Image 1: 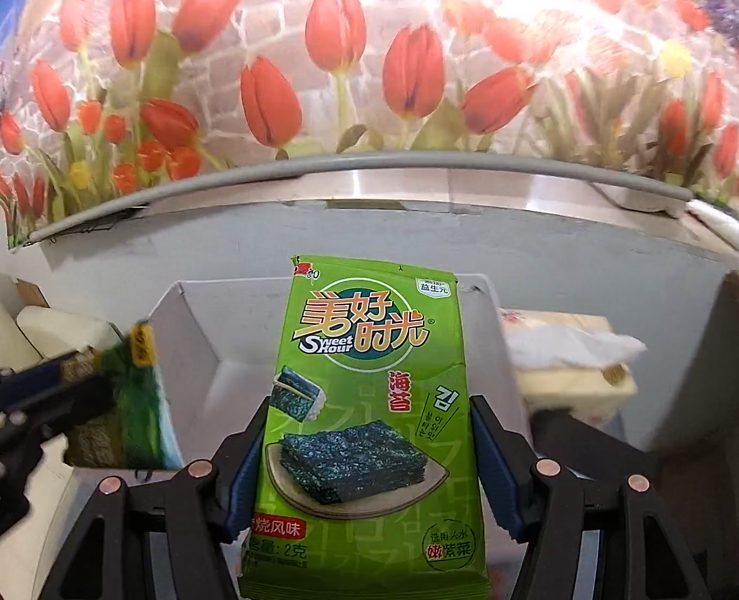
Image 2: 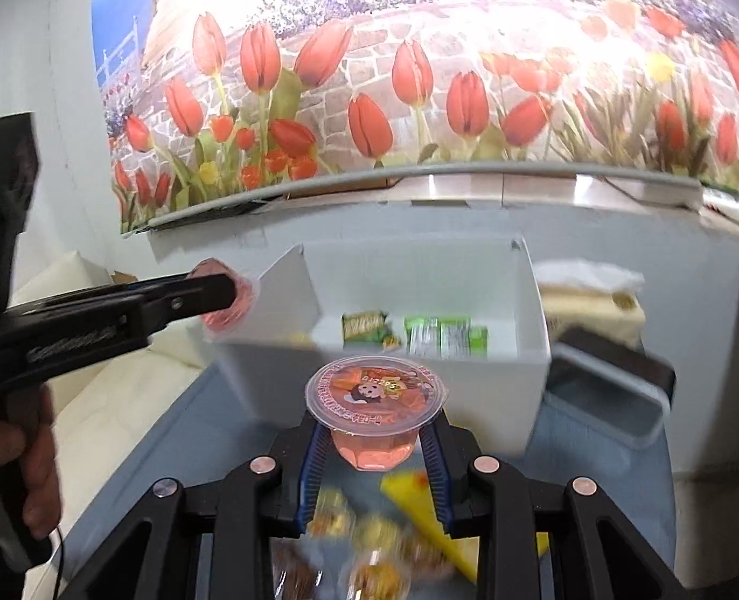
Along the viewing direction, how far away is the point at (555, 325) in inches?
11.7
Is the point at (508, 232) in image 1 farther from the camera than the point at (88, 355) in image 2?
Yep.
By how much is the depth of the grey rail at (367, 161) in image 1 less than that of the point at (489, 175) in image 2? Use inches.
10.0
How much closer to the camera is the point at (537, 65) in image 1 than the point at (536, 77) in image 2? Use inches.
3.8
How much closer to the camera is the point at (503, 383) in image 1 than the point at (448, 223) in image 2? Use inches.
11.7
